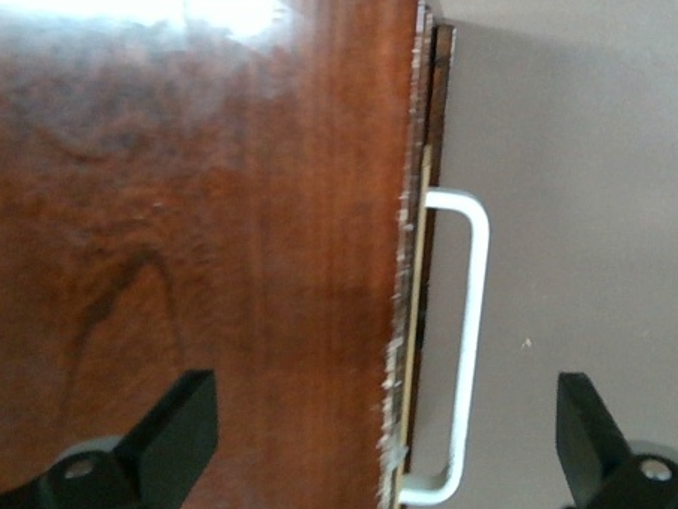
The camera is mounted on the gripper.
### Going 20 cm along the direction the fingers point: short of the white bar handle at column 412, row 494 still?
no

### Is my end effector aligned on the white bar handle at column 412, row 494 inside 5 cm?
no

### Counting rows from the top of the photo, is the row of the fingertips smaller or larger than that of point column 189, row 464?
smaller

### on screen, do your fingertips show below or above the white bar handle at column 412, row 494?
above

